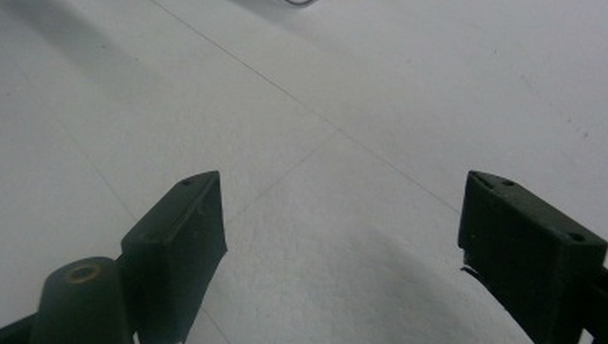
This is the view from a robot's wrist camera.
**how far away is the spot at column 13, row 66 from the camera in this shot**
0.214 metres.

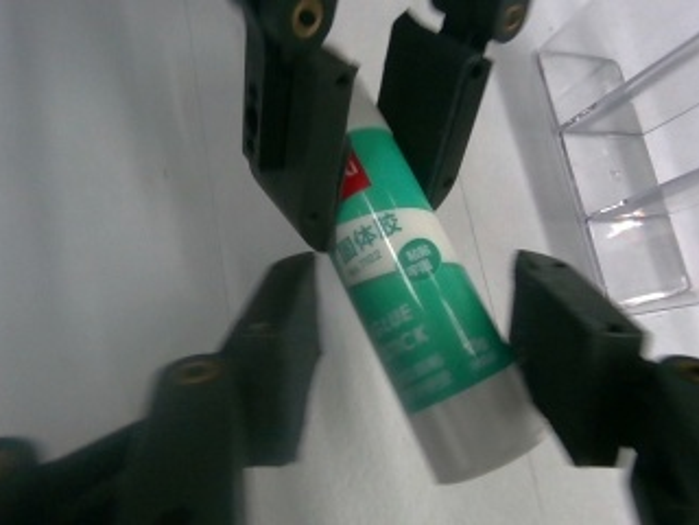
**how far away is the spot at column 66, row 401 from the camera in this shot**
0.119 metres.

